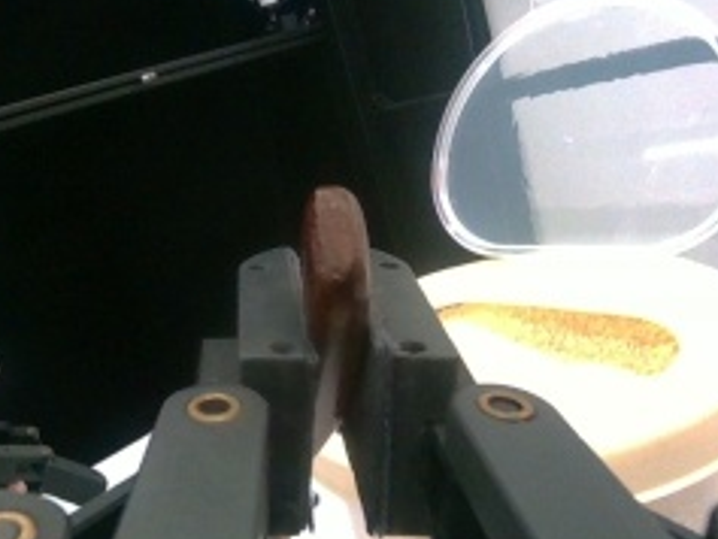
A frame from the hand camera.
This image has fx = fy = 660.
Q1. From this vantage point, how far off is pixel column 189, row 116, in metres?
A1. 1.344 m

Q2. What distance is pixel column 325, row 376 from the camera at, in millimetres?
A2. 91 mm

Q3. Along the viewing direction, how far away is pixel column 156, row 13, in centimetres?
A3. 128.4 cm

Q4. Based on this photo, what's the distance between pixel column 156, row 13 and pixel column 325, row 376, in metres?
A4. 1.369 m

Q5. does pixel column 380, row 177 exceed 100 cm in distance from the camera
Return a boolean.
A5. True

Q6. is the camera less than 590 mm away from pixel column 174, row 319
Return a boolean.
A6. False

